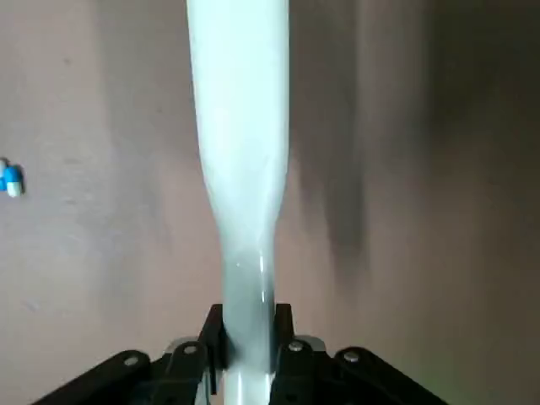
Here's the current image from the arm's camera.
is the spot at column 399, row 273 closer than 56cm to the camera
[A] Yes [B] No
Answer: [A] Yes
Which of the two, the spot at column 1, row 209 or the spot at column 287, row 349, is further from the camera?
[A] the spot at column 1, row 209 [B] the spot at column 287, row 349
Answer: [A] the spot at column 1, row 209
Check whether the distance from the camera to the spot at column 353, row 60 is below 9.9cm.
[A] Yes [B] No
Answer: [B] No
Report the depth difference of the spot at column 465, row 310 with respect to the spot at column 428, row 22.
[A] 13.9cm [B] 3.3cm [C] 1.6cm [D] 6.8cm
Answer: [D] 6.8cm
